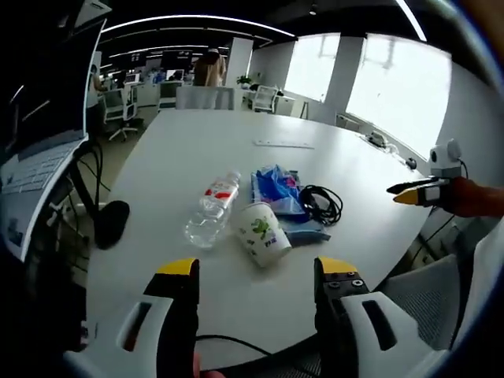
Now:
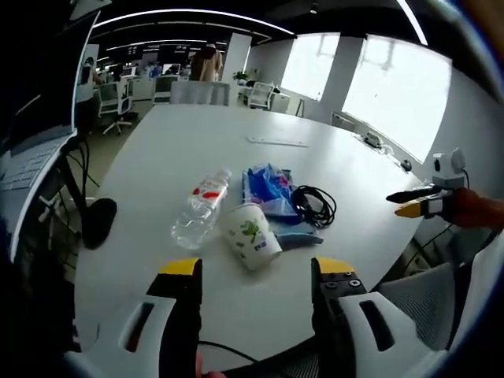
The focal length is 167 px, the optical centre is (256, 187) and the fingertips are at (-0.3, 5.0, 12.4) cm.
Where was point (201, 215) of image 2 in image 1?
[214, 214]
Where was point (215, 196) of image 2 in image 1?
[226, 196]
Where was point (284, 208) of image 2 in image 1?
[293, 207]
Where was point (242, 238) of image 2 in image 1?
[253, 235]
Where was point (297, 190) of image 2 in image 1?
[304, 190]
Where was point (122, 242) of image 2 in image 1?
[135, 242]
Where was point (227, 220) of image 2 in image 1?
[239, 219]
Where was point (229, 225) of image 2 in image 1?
[240, 224]
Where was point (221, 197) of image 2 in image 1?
[232, 198]
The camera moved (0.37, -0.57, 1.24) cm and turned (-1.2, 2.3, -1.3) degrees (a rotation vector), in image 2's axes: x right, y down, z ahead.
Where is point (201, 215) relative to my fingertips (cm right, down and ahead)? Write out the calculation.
Match in image 1: (214, 214)
Lens distortion: small
Without the rotation = (214, 214) rotated by (1.2, -2.3, 1.3) degrees = (206, 210)
Shift in x = 206 - 201 = 5 px, too small to triangulate
Depth ≈ 23.2 cm
Right of the camera ≈ -8.1 cm
Down from the camera ≈ 4.0 cm
Offset = (right, down, depth) - fingertips = (-8.1, 4.0, 23.2) - (-0.3, 5.0, 12.4) = (-7.8, -1.0, 10.8) cm
Between the fingers? no
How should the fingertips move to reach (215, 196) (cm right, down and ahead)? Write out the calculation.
Match in image 1: (226, 196)
Lens distortion: small
Without the rotation = (226, 196) rotated by (1.2, -2.3, 1.3) degrees = (219, 192)
Shift in x = 219 - 215 = 4 px, too small to triangulate
Depth ≈ 25.1 cm
Right of the camera ≈ -6.4 cm
Down from the camera ≈ 1.3 cm
Offset = (right, down, depth) - fingertips = (-6.4, 1.3, 25.1) - (-0.3, 5.0, 12.4) = (-6.1, -3.7, 12.7) cm
Between the fingers? no
